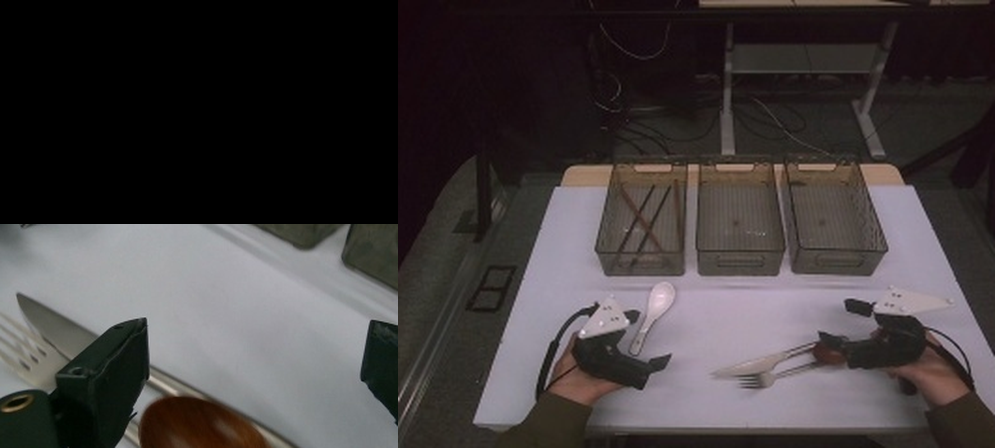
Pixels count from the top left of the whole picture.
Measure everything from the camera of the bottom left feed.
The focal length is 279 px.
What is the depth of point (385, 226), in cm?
16.6
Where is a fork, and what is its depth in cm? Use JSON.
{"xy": [12, 342], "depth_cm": 18.8}
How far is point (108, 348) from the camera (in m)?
0.072
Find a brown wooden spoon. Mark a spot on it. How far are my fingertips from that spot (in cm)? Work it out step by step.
Where the fingertips would meet: pixel (249, 328), depth ≈ 11.2 cm
Brown wooden spoon: pixel (205, 433), depth ≈ 11.9 cm
Ahead = object depth - fingertip depth = 11.9 - 11.2 = 0.7 cm
Right of the fingertips ≈ -1.8 cm
Down from the fingertips ≈ 4.5 cm
Straight-line distance = sqrt(ahead^2 + right^2 + down^2) = sqrt(0.7^2 + (-1.8)^2 + 4.5^2) = 4.9 cm
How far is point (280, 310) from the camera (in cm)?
18.5
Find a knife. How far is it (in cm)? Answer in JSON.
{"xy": [53, 327], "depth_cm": 18.7}
